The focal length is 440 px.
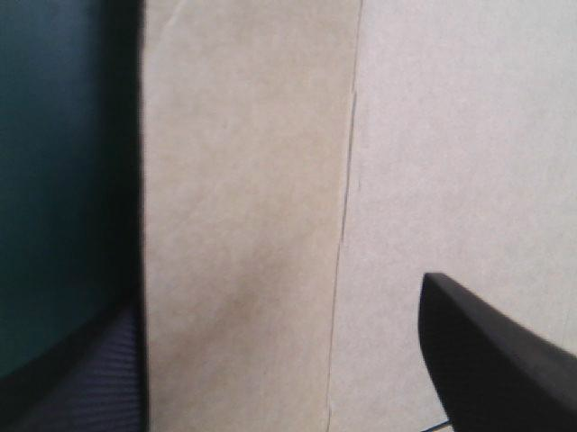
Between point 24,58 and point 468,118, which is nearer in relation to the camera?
point 24,58

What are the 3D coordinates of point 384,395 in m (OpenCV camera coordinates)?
(0.050, 0.101, 0.225)

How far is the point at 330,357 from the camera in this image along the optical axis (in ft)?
0.660

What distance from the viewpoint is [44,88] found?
126 mm

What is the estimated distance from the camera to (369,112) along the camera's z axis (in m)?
0.182

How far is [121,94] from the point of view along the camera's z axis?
0.444 ft

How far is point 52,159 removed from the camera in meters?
0.131

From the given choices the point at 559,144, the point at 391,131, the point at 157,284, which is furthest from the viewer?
the point at 559,144

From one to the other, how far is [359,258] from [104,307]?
10.5 centimetres

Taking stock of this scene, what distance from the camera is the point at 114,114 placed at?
5.34 inches

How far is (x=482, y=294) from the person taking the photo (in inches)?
9.53

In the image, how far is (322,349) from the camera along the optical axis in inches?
7.60

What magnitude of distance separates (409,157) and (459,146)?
29mm

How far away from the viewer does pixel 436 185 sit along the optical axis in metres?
0.208

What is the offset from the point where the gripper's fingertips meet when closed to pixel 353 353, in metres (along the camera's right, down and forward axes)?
(0.031, 0.043, 0.089)

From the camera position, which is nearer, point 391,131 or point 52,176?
point 52,176

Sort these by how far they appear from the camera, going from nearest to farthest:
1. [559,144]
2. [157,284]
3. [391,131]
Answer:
[157,284] < [391,131] < [559,144]

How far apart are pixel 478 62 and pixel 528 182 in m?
0.076

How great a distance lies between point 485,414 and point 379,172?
0.117 m

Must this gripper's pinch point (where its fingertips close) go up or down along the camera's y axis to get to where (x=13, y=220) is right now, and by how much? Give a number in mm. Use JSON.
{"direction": "up", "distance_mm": 24}

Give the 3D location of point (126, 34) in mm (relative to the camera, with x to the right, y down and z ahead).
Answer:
(-46, -47, 132)

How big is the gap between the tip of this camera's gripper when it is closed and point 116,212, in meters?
0.065

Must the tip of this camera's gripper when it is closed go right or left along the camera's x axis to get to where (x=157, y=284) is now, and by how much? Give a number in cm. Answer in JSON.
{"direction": "left", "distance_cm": 3.6}

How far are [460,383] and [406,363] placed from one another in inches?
5.47

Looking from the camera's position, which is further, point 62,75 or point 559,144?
point 559,144

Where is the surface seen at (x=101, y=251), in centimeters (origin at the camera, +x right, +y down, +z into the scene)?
(-5.9, 1.8, 14.3)

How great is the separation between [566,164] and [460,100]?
0.093 meters
